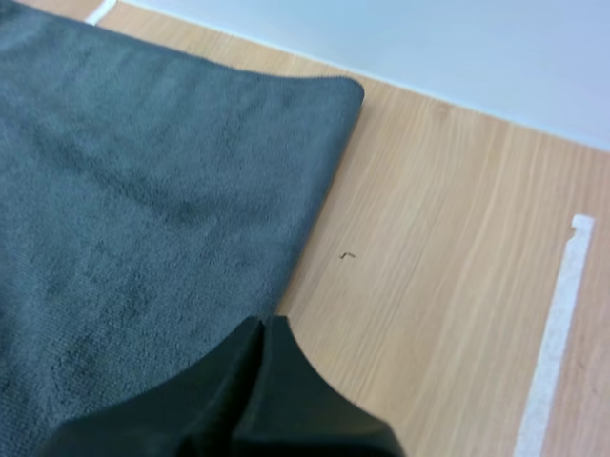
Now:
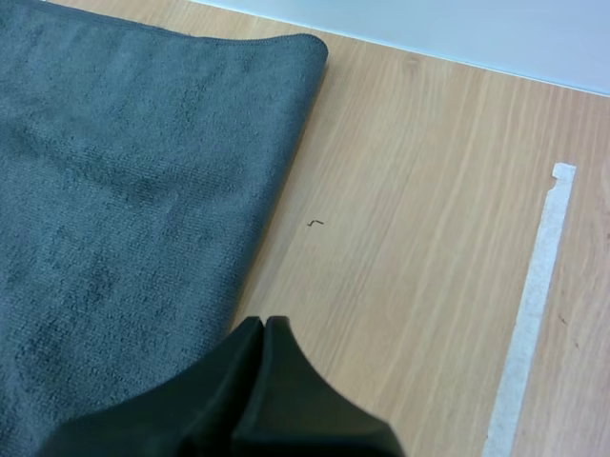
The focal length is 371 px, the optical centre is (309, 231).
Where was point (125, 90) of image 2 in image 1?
[168, 115]
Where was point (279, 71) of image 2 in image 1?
[318, 109]
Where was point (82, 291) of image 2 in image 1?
[118, 307]
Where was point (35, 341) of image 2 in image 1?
[72, 353]
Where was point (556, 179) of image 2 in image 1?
[575, 230]
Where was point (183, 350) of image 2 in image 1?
hidden
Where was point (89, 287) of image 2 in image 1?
[125, 303]
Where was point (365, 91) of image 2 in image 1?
[398, 134]
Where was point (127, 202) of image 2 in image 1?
[166, 222]
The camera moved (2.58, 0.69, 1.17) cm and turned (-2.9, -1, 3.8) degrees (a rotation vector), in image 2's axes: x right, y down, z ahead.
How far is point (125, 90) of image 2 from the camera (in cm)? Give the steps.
Match in image 1: (168, 115)
Lens distortion: small
With the camera's turn undone = (168, 115) rotated by (2.9, 1, -3.8) degrees = (165, 104)
Parallax in x = 165 - 125 = 40 px
Pixels from centre = 165 - 309 = -144 px
Depth = (focal length * move right - pixels from centre * move ahead) / parallax = (371 * 2.58 - (-144) * 1.17) / 40 = (957.18 - (-168.48)) / 40 = 1125.66 / 40 = 28.1 cm
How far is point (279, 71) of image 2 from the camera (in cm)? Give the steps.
Match in image 1: (318, 109)
Lens distortion: small
With the camera's turn undone = (318, 109) rotated by (2.9, 1, -3.8) degrees = (316, 87)
Parallax in x = 316 - 279 = 37 px
Pixels from centre = 316 - 309 = 7 px
Depth = (focal length * move right - pixels from centre * move ahead) / parallax = (371 * 2.58 - 7 * 1.17) / 37 = (957.18 - 8.19) / 37 = 948.99 / 37 = 25.6 cm
